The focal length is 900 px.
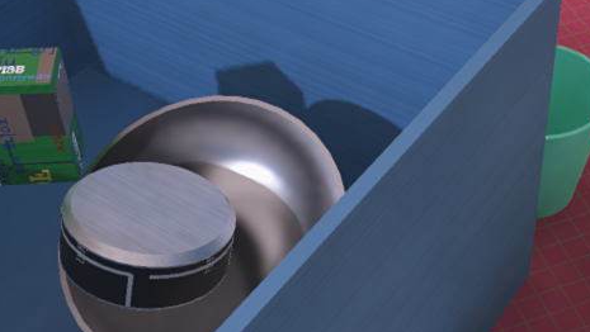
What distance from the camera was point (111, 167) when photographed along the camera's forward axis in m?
0.48

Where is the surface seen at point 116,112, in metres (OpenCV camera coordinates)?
(-0.134, -0.041, 0.696)

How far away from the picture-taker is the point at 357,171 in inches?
23.10

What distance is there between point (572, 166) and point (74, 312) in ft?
0.98

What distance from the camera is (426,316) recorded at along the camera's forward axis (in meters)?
0.42

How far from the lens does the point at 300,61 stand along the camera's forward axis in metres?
0.55

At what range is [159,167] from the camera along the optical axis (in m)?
0.49

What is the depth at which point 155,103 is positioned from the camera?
2.292ft

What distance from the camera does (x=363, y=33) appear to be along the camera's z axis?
1.626 feet

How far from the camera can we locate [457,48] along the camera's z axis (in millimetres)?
456

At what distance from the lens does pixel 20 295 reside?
0.58 meters

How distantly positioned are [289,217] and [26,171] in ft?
0.46

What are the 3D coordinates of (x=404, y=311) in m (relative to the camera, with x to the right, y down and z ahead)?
(0.048, 0.064, 0.393)

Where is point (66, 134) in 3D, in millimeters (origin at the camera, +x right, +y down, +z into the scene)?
(-115, -16, 469)
